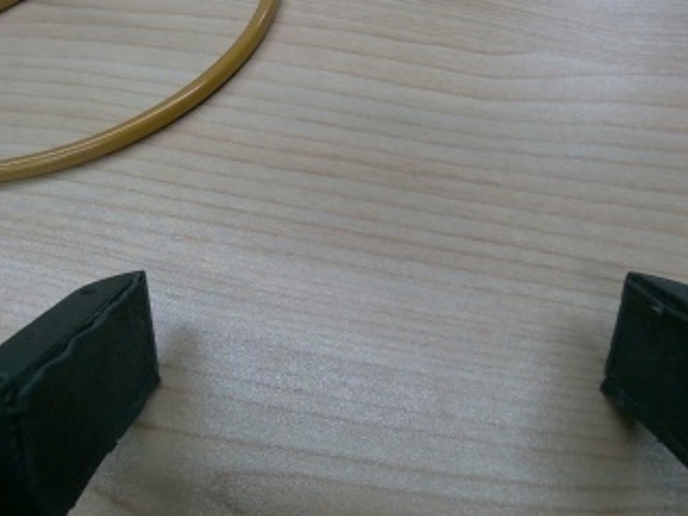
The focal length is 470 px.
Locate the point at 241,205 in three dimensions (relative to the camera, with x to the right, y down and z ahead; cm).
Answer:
(-2.9, -1.5, 13.0)

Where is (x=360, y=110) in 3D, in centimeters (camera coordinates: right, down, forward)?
(0.5, -4.6, 14.6)

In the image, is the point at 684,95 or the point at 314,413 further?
the point at 684,95

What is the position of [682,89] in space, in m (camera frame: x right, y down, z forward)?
(0.110, -0.055, 0.151)

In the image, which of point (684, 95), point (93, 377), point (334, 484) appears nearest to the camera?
point (93, 377)

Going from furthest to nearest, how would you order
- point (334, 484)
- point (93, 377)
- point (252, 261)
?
point (252, 261), point (334, 484), point (93, 377)

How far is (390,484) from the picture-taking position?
0.099 m

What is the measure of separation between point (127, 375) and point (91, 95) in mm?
112

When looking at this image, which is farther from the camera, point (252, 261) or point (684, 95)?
point (684, 95)

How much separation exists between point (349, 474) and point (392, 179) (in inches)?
3.07

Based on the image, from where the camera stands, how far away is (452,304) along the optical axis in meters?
0.118

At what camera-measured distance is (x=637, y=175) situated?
0.445 feet

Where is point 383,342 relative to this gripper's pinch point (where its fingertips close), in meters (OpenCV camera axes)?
(0.002, 0.014, 0.001)

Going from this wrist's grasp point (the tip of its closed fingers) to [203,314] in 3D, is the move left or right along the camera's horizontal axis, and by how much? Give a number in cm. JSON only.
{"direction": "left", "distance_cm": 4.3}

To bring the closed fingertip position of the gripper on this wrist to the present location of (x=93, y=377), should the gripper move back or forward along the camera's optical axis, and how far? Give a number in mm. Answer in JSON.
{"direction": "back", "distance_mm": 46}

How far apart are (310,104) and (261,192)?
3.6 centimetres

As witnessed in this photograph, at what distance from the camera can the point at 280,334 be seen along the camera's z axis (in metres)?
0.114

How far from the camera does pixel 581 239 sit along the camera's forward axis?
126 millimetres

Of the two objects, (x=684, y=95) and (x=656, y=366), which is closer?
(x=656, y=366)

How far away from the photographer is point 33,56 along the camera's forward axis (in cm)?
15.7

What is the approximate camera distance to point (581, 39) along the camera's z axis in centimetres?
16.2

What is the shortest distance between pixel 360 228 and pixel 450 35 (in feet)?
0.280

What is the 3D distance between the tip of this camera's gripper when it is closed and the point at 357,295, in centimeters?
0.8

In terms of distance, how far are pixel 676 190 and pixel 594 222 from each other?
0.028m

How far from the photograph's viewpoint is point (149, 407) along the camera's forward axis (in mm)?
101

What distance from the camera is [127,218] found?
0.422 feet

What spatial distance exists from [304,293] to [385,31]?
102mm
